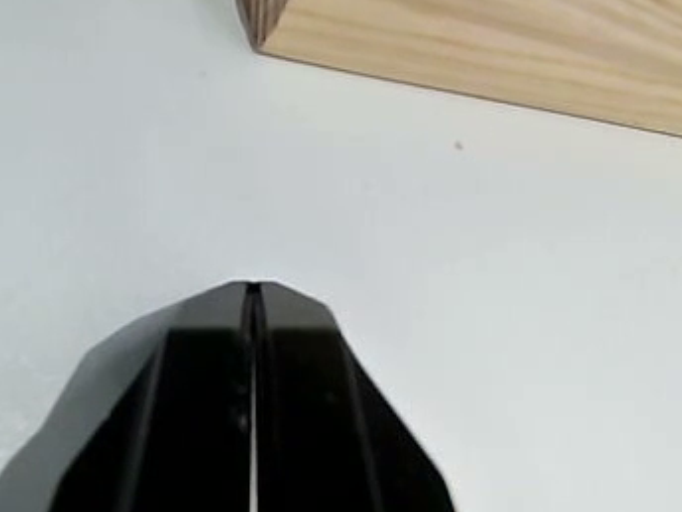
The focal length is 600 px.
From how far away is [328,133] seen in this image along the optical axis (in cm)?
13.6

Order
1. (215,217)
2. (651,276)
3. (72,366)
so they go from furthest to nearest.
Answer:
(651,276) > (215,217) > (72,366)

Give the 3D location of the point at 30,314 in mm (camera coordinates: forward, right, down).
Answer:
(85, -46, 9)

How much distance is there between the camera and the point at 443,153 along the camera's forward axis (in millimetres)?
156

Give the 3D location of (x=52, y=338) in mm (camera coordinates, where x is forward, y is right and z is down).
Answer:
(85, -43, 12)

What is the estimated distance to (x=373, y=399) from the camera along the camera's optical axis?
73 mm

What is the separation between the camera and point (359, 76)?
0.494ft

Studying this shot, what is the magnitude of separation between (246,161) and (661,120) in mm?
168

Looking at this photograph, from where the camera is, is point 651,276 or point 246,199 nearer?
point 246,199

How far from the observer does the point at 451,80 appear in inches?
6.49

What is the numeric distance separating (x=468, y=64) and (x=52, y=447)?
13.3 centimetres

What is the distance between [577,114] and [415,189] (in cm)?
8.7

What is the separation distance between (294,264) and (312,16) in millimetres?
55

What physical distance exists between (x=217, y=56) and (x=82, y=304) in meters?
0.063

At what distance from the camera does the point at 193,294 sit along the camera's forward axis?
0.101m

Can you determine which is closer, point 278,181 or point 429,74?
point 278,181

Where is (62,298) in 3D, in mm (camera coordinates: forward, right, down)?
(88, -43, 7)

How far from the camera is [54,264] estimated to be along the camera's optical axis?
0.090m

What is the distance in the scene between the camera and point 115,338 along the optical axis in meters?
0.091

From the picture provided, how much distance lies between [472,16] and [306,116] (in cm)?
4.7

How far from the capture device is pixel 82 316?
89mm

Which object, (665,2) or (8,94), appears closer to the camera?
(8,94)

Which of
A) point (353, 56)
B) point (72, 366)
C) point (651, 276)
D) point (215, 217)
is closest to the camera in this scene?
point (72, 366)
